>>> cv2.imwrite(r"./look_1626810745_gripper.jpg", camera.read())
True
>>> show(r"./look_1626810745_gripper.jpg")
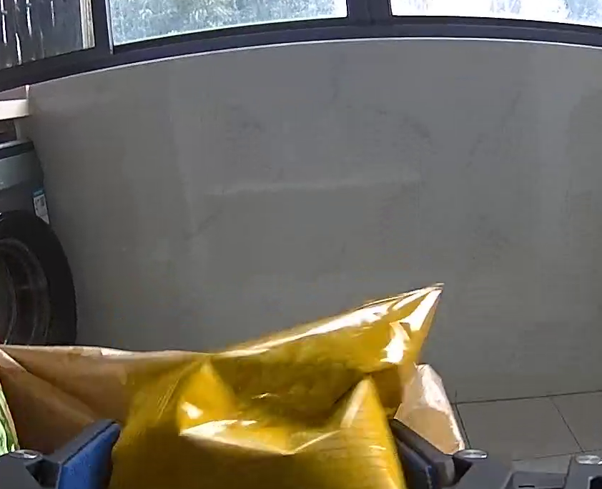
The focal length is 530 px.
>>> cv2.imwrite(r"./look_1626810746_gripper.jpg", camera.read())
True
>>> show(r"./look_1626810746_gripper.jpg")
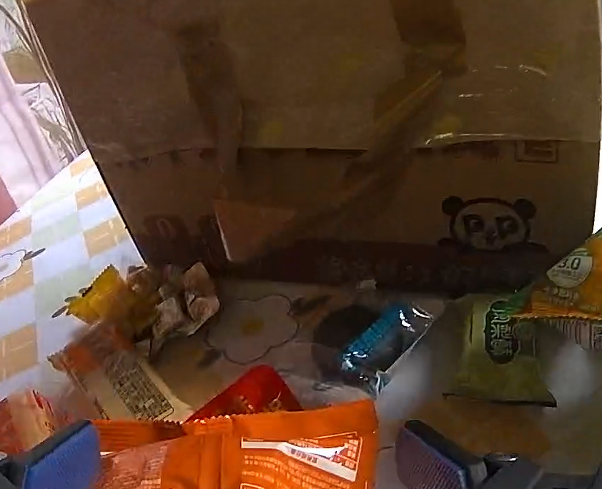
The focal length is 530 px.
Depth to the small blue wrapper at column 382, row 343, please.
I'd estimate 24 cm.
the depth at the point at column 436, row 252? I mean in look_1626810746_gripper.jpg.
The depth is 27 cm.
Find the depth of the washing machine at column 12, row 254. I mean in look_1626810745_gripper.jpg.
About 112 cm.
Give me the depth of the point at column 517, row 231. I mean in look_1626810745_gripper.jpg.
It's about 130 cm away.
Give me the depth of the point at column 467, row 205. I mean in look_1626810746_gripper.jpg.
It's roughly 25 cm from the lens.
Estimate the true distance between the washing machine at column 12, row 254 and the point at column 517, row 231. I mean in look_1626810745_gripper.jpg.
Best guess: 125 cm.
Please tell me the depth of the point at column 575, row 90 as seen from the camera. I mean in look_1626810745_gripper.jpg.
Depth: 119 cm.
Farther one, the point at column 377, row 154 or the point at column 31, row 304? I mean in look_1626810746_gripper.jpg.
The point at column 31, row 304 is deeper.
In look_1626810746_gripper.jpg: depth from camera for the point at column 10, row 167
Close to 61 cm.
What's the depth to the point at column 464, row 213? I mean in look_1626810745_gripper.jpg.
The camera is 130 cm from the point at column 464, row 213.
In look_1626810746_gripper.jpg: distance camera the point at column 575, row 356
The point at column 575, row 356 sits about 23 cm away.
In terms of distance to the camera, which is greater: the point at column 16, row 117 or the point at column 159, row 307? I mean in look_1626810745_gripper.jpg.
The point at column 159, row 307 is further.
